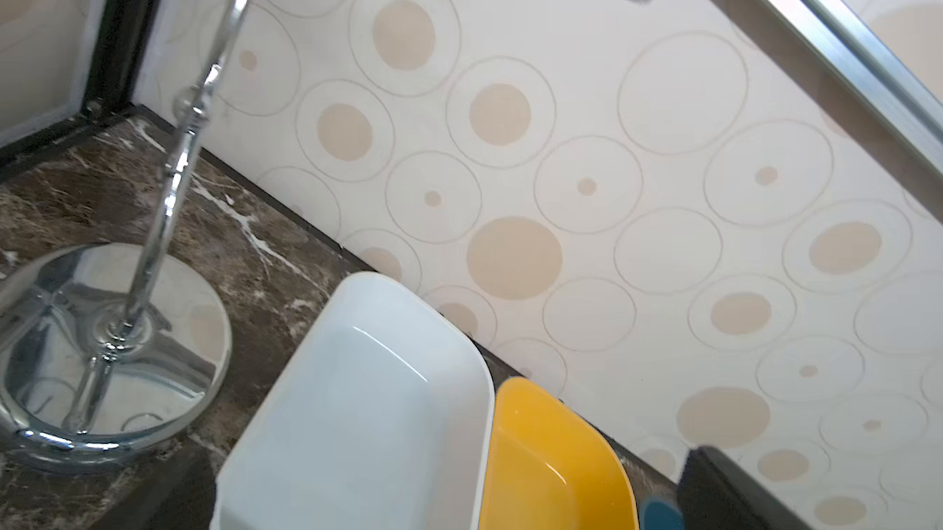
Looking at this frame, how far are the fingertips from the white tub near <347, 507>? Tell me briefly. -> 29.9 cm, roughly.
